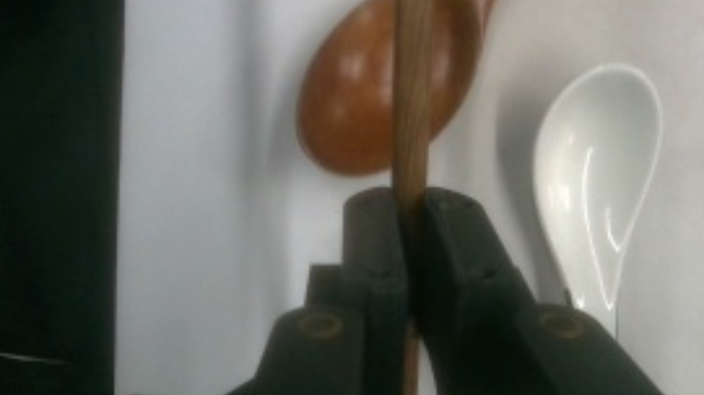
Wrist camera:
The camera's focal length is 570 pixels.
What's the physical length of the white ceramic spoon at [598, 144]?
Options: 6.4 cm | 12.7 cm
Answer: 6.4 cm
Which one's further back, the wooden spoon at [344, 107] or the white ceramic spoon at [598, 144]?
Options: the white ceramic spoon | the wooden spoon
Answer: the white ceramic spoon
